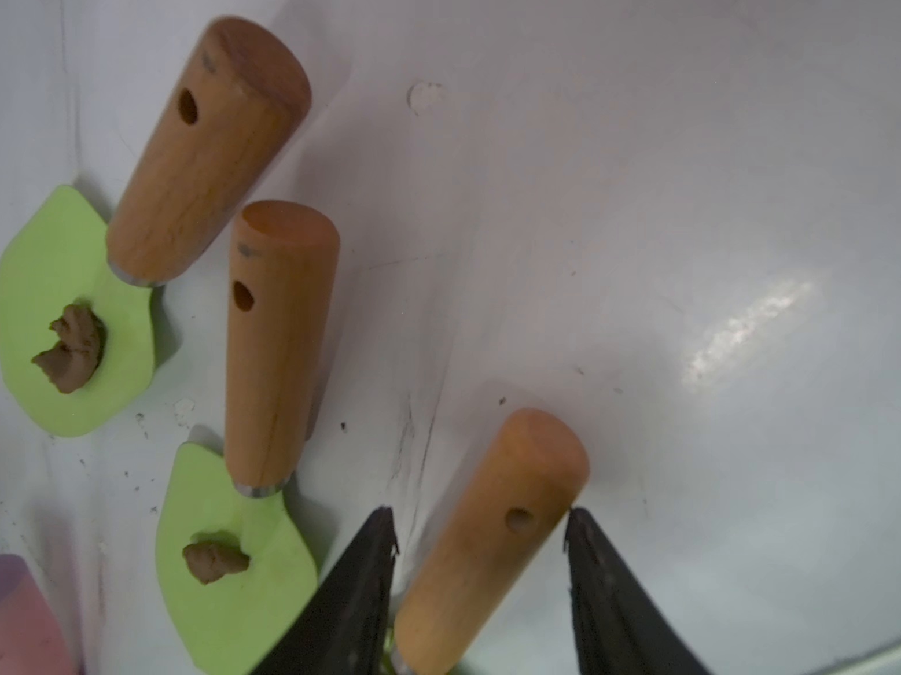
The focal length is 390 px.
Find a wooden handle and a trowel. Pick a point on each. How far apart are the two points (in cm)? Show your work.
Wooden handle: pixel (521, 493), depth: about 8.7 cm
Trowel: pixel (232, 615), depth: about 15.0 cm
Gap in the image plane: about 12.7 cm
Depth gap = 15.0 - 8.7 = 6.3 cm
Straight-line distance = sqrt(gap in the image plane^2 + depth gap^2) = sqrt(12.7^2 + 6.3^2) = 14.2 cm
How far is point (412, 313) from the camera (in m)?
0.114
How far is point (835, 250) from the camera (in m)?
0.086
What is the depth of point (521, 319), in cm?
10.6
